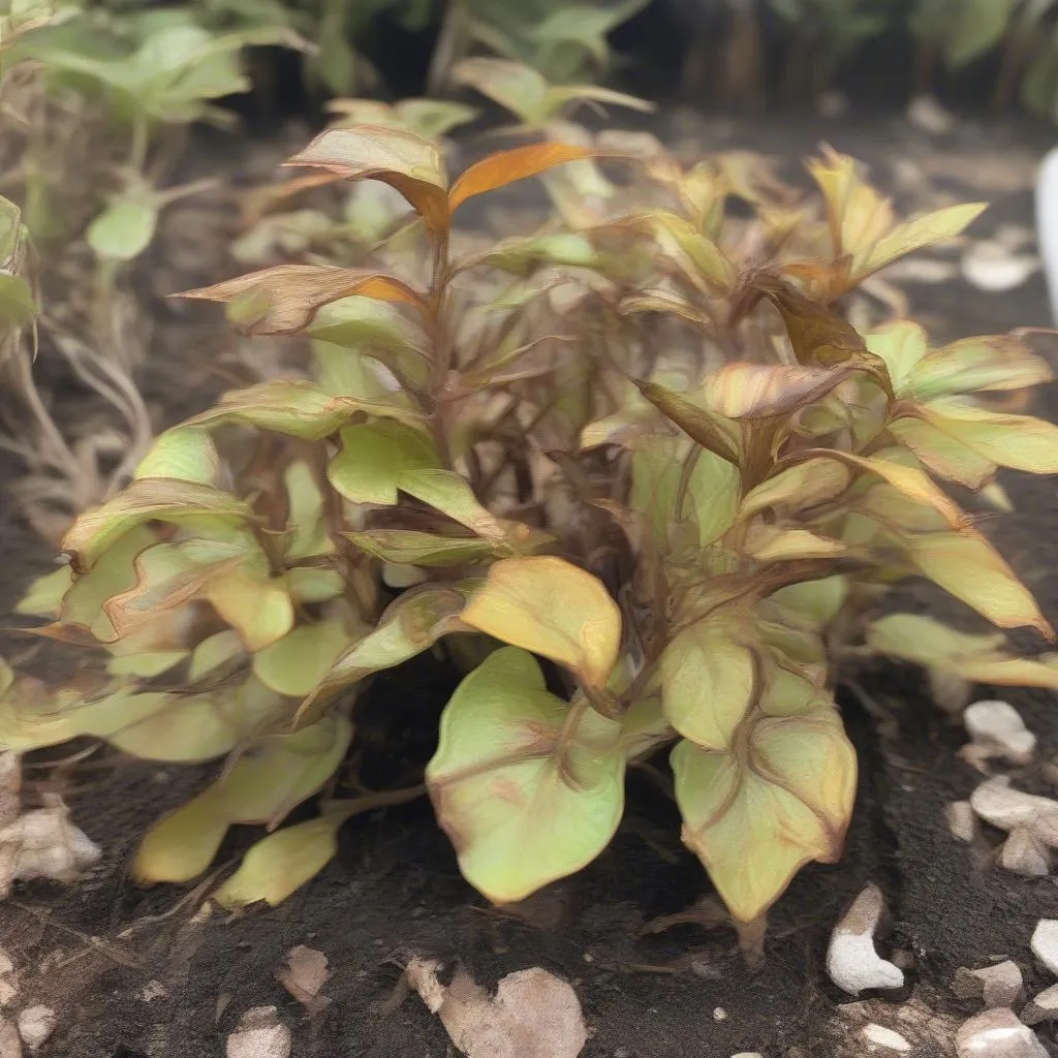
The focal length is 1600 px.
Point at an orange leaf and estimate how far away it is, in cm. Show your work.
Location: (298, 294)
Opposite edges: (177, 297), (407, 285)
Size in the image = sqrt((407 - 177)^2 + (297 - 285)^2) = 230 px
Actual size: about 7.0 cm
Distance = focal length * actual size / size in the image = 1600 * 7.0 / 230 = 48.7 cm
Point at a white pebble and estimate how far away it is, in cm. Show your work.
Location: (861, 948)
Opposite edges: (861, 992), (864, 890)
Size in the image = sqrt((864 - 861)^2 + (992 - 890)^2) = 102 px
Actual size: about 3.3 cm
Distance = focal length * actual size / size in the image = 1600 * 3.3 / 102 = 51.8 cm
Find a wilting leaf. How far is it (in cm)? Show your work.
Location: (524, 780)
Opposite edges: (502, 649), (540, 885)
Size in the image = sqrt((540 - 502)^2 + (885 - 649)^2) = 239 px
Actual size: about 7.1 cm
Distance = focal length * actual size / size in the image = 1600 * 7.1 / 239 = 47.5 cm
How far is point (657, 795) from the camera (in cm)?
56.6
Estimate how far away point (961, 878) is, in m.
0.539
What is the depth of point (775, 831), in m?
0.474
